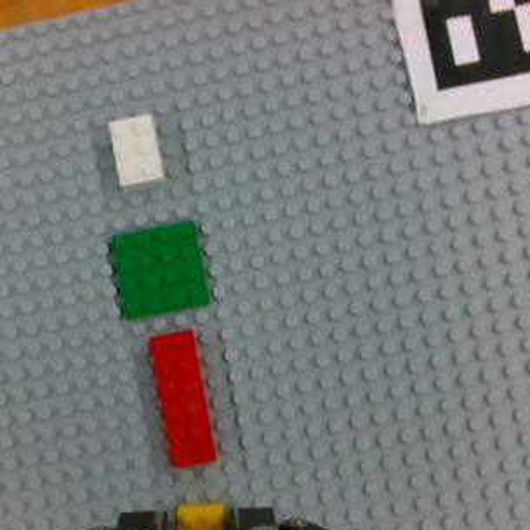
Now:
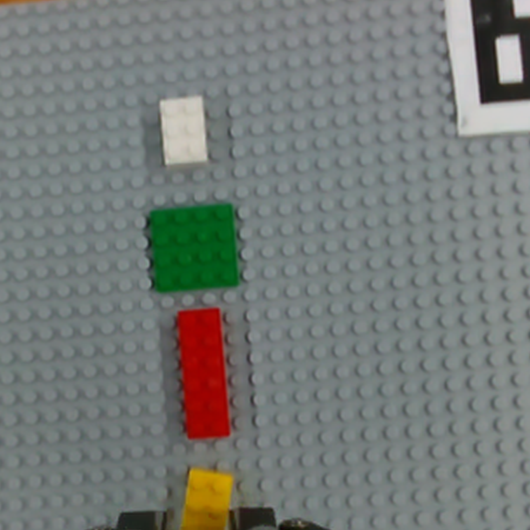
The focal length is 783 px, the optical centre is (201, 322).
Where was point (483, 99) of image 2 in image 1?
[441, 85]
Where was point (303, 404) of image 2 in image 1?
[289, 419]
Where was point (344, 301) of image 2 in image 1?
[321, 309]
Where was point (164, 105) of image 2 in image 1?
[113, 126]
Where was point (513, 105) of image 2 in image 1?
[472, 87]
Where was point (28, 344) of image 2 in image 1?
[0, 388]
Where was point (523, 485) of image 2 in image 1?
[527, 482]
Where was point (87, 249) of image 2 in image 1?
[51, 283]
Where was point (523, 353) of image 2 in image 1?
[512, 344]
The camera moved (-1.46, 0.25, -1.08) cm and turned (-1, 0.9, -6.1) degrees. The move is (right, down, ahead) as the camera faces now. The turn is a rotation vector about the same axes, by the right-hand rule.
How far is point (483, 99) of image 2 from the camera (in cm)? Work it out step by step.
Match in image 1: (441, 85)
Lens distortion: small
Corrected for the turn = (441, 85) rotated by (1, -0.9, 6.1) degrees = (453, 98)
Shift in x = 453 − 483 = -30 px
Pixels from centre = 453 − 201 = 252 px
Depth = (focal length × move right − pixels from centre × move ahead) / shift = (783 × (-1.46) − 252 × (-1.08)) / (-30) = (-1143.18 − (-272.16)) / (-30) = -871.02 / (-30) = 29.0 cm
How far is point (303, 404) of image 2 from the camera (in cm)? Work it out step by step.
Match in image 1: (289, 419)
Lens distortion: small
Corrected for the turn = (289, 419) rotated by (1, -0.9, 6.1) degrees = (266, 413)
Shift in x = 266 − 303 = -37 px
Pixels from centre = 266 − 201 = 65 px
Depth = (focal length × move right − pixels from centre × move ahead) / shift = (783 × (-1.46) − 65 × (-1.08)) / (-37) = (-1143.18 − (-70.2)) / (-37) = -1072.98 / (-37) = 29.0 cm
